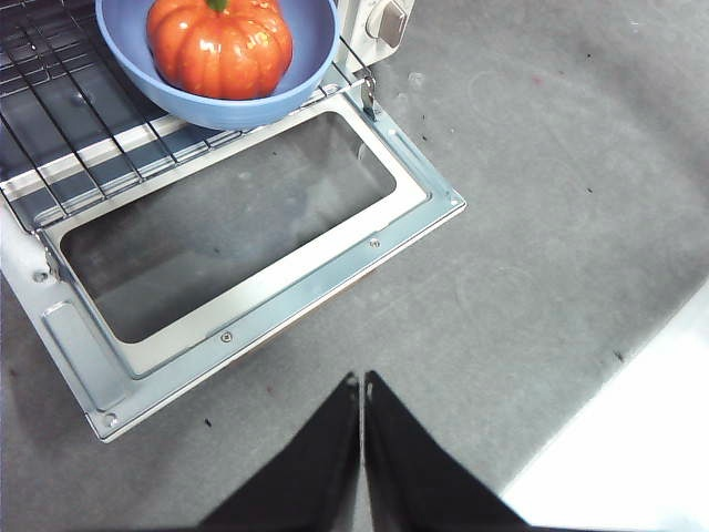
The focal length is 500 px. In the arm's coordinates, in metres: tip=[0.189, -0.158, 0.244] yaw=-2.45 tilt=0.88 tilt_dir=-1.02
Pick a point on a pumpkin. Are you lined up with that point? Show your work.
Pumpkin: at (219, 44)
Where the gripper would land, going straight down: (305, 476)
Offset right in the image ≈ -0.070 m
Offset up in the image ≈ 0.210 m
Image right, in the arm's axes = (cos(yaw), sin(yaw)) = (cos(-2.45), sin(-2.45)) = (-0.770, -0.638)
Image up, in the arm's axes = (-sin(yaw), cos(yaw)) = (0.638, -0.770)
Move = offset right × image right + offset up × image up = -0.070 × (-0.770, -0.638) + 0.210 × (0.638, -0.770) = (0.188, -0.117) m
Target = tip + move = (0.189, -0.158) + (0.188, -0.117) = (0.377, -0.275) m
Length of the move = √(0.188² + (-0.117)²) = 0.221 m
Lined up (within 0.02 m)? 0.221 ≥ 0.02, so no
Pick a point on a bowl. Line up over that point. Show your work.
Bowl: at (311, 44)
Where the gripper would land, going straight down: (305, 476)
Offset right in the image ≈ -0.018 m
Offset up in the image ≈ 0.251 m
Image right, in the arm's axes = (cos(yaw), sin(yaw)) = (cos(-2.45), sin(-2.45)) = (-0.770, -0.638)
Image up, in the arm's axes = (-sin(yaw), cos(yaw)) = (0.638, -0.770)
Move = offset right × image right + offset up × image up = -0.018 × (-0.770, -0.638) + 0.251 × (0.638, -0.770) = (0.174, -0.182) m
Target = tip + move = (0.189, -0.158) + (0.174, -0.182) = (0.363, -0.340) m
Length of the move = √(0.174² + (-0.182)²) = 0.252 m
Lined up before the move (within 0.02 m)? 0.252 ≥ 0.02, so no
